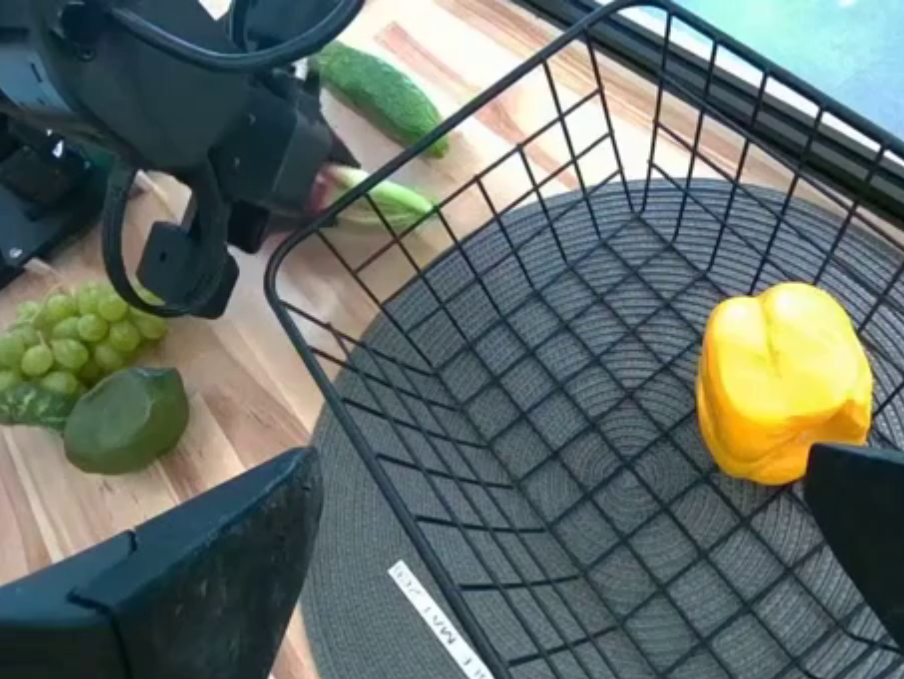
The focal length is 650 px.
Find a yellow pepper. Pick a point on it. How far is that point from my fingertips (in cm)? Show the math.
Where the fingertips would meet: at (570, 471), depth: about 10.9 cm
Yellow pepper: at (779, 384), depth: about 26.2 cm
Ahead = object depth - fingertip depth = 26.2 - 10.9 = 15.3 cm
Right of the fingertips: about 9.9 cm
Down from the fingertips: about -0.9 cm
Straight-line distance = sqrt(ahead^2 + right^2 + down^2) = sqrt(15.3^2 + 9.9^2 + (-0.9)^2) = 18.2 cm
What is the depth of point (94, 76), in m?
0.230
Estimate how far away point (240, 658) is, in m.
0.079
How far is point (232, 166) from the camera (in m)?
0.300
